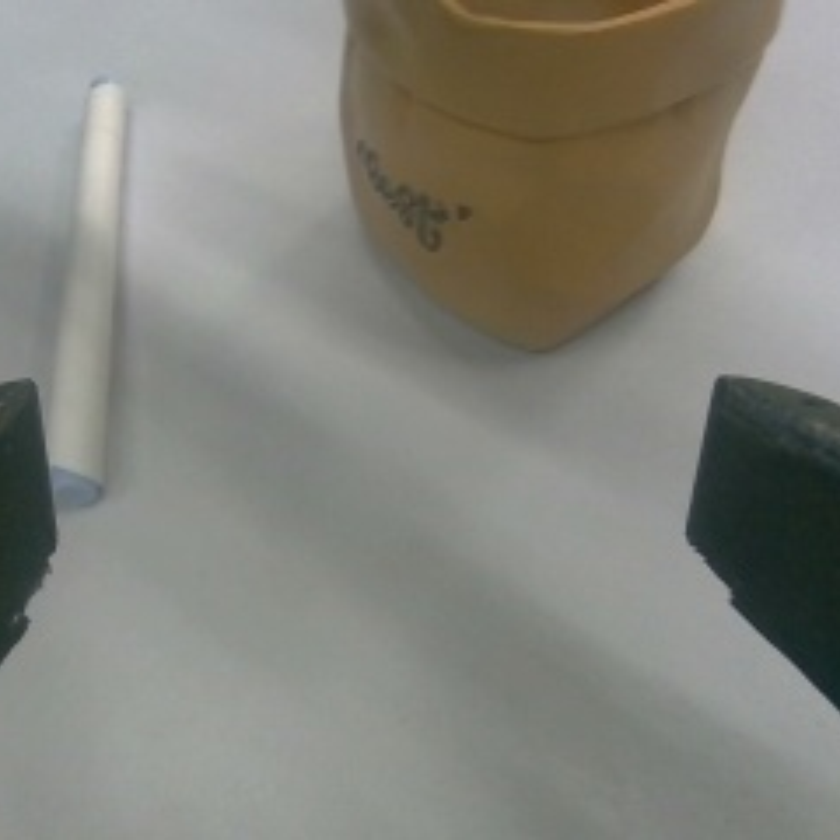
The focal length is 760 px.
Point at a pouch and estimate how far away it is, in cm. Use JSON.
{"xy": [537, 113], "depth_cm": 11.8}
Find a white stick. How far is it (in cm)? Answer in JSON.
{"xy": [89, 306], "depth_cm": 19.1}
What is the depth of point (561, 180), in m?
0.129
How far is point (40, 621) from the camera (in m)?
0.153
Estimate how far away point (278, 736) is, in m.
0.134
